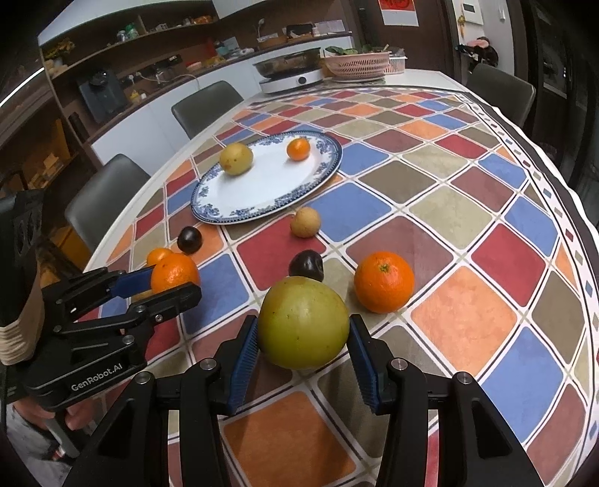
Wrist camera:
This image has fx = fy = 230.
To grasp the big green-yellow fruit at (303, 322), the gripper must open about four centimetres.
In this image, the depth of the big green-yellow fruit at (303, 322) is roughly ten centimetres.
